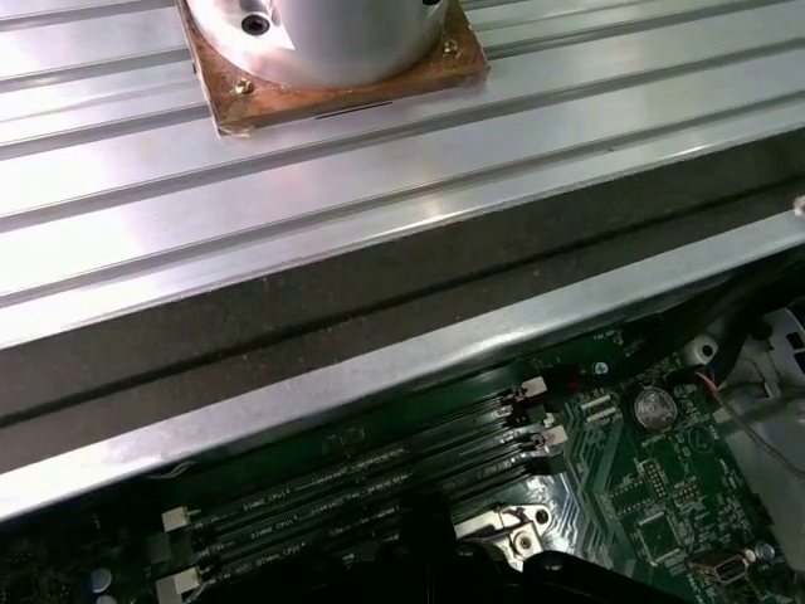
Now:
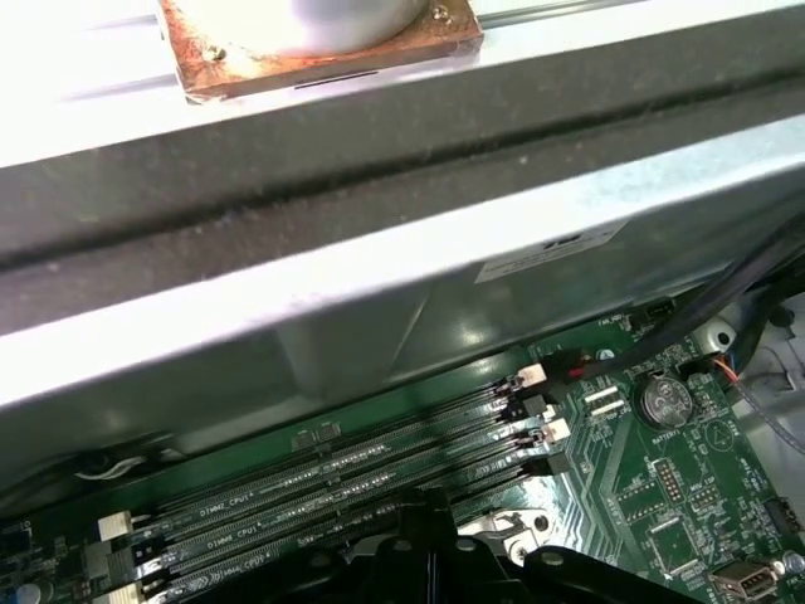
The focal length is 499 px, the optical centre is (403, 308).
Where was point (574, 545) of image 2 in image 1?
[570, 537]
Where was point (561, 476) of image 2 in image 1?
[559, 475]
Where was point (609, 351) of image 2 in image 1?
[603, 363]
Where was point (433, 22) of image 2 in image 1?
[443, 55]
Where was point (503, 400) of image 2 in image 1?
[508, 408]
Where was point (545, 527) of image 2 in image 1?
[545, 520]
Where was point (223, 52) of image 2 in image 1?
[251, 86]
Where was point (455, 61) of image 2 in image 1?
[464, 91]
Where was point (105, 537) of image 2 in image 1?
[167, 528]
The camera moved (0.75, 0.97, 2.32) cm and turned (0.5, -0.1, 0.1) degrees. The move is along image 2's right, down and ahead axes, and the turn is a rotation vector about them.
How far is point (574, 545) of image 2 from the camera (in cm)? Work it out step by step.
In image 1: (570, 537)
Lens distortion: small
Without the rotation = (570, 537) rotated by (-0.5, 0.1, -0.1) degrees = (572, 542)
Shift in y = 542 - 545 = -3 px, too small to triangulate
Depth ≈ 17.8 cm
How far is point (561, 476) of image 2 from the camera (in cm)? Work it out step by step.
In image 1: (559, 475)
Lens distortion: small
Without the rotation = (559, 475) rotated by (-0.5, 0.1, -0.1) degrees = (561, 480)
Shift in y = 480 - 476 = 4 px, too small to triangulate
Depth ≈ 18.5 cm
